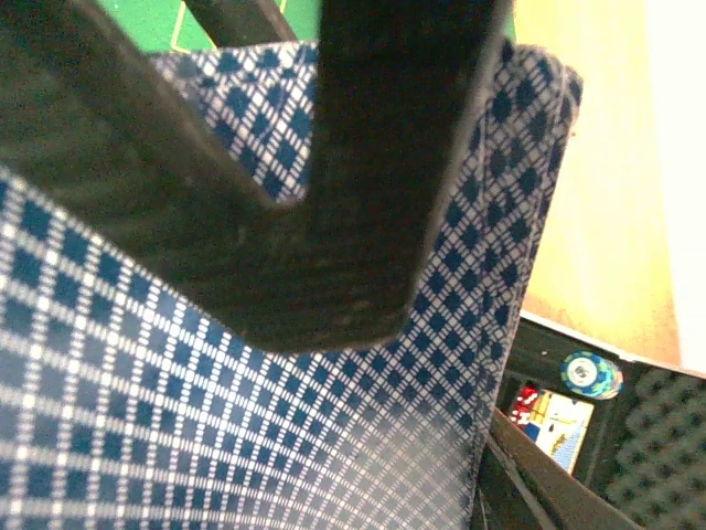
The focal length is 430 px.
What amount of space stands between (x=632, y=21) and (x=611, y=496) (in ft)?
1.541

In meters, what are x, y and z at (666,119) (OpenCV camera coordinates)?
(0.349, -0.159, 0.474)

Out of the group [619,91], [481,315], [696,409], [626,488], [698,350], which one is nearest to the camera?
[481,315]

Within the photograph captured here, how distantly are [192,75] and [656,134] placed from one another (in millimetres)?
569

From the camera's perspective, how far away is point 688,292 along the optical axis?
0.518 metres

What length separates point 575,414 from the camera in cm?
39.9

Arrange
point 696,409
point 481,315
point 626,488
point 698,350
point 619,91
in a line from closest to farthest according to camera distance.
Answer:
1. point 481,315
2. point 696,409
3. point 626,488
4. point 619,91
5. point 698,350

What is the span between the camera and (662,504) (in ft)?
1.200

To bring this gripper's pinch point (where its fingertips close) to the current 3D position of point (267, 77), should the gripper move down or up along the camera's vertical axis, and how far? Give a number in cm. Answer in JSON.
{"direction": "up", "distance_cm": 5.2}

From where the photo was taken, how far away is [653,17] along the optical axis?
0.451m

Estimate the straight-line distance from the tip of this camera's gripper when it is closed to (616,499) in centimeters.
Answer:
43.2

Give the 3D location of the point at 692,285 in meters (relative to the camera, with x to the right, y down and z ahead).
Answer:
(0.407, 0.027, 0.512)

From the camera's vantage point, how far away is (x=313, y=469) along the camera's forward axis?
6.9cm

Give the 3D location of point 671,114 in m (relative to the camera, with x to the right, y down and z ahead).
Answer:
(0.350, -0.163, 0.469)

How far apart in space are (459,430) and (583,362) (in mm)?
400

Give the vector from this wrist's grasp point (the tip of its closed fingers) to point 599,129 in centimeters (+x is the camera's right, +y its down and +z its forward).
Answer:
(24.5, -16.5, 33.1)

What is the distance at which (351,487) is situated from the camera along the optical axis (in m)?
0.074

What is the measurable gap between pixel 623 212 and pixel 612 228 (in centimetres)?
2.4

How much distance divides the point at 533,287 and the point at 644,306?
0.191 m

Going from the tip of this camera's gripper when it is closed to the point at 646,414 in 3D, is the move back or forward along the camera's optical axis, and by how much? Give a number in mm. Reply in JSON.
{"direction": "forward", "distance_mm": 303}

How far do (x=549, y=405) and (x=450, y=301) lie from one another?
381 millimetres

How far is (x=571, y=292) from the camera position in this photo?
1.405ft

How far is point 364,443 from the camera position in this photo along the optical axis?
0.227ft

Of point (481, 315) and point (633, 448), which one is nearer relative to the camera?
point (481, 315)

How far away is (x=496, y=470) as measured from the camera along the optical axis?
6.7cm

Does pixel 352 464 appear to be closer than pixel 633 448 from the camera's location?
Yes

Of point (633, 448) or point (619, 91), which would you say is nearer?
point (633, 448)
